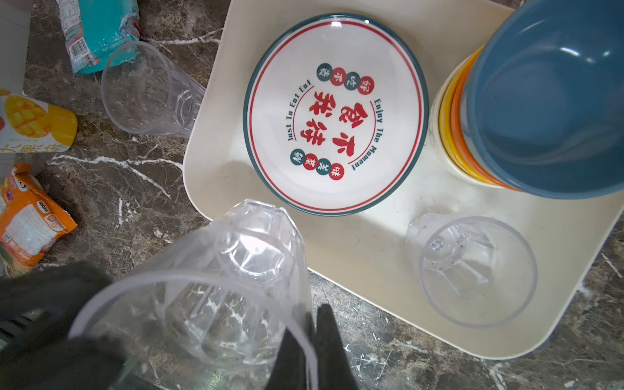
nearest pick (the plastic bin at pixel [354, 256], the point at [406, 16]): the point at [406, 16]
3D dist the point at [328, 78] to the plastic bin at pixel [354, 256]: 20 cm
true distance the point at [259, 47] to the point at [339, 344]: 28 cm
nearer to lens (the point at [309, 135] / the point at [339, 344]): the point at [339, 344]
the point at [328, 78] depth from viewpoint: 25 cm
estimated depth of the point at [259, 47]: 25 cm
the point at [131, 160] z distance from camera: 33 cm
